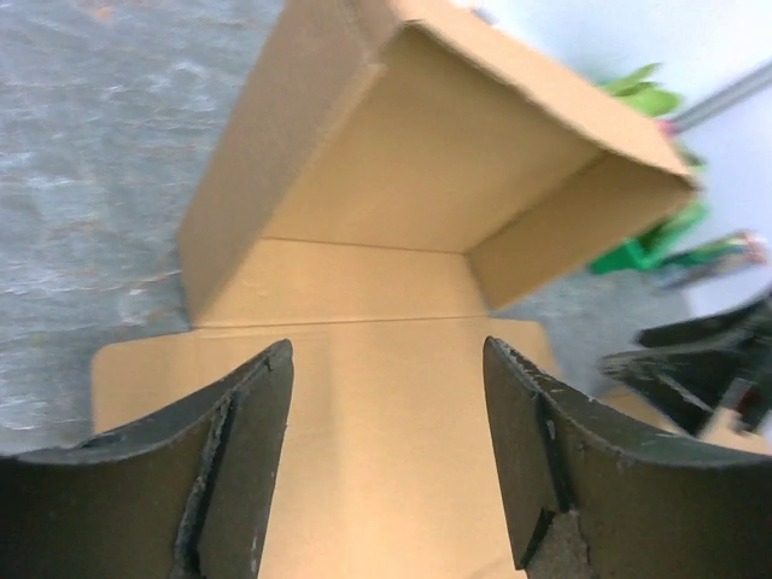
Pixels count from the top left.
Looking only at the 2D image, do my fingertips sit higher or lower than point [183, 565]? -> higher
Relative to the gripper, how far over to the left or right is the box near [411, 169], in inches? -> 0.6 inches to the right
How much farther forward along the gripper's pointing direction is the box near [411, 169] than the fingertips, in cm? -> 15.7 centimetres
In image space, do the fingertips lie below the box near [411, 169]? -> yes
